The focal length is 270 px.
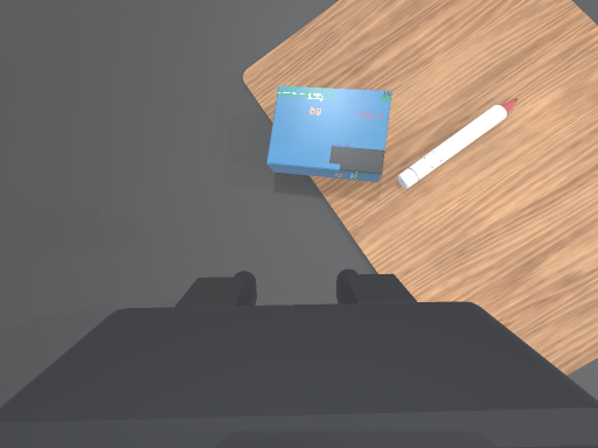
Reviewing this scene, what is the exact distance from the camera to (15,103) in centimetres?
29.2

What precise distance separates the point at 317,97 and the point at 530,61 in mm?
175

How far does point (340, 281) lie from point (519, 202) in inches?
6.69

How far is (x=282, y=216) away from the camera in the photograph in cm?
23.5

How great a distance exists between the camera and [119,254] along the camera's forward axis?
256 millimetres

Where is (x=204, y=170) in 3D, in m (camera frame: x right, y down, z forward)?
(-0.088, -0.050, 0.251)

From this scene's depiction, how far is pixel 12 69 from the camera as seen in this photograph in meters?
0.30

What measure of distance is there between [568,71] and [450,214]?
0.473 feet

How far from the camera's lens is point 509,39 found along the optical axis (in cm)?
21.8

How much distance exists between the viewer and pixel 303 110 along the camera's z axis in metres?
0.21

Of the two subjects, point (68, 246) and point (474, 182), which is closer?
point (474, 182)

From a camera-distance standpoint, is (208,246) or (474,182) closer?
(474,182)

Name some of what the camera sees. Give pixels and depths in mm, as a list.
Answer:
- box (329, 132): 207 mm
- marker (454, 144): 205 mm

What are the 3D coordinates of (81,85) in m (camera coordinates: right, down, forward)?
(-0.229, -0.146, 0.281)

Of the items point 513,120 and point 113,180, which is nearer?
point 513,120

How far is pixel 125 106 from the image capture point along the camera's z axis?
0.27 metres

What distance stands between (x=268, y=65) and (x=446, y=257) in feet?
0.75

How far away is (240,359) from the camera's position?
6.5 cm
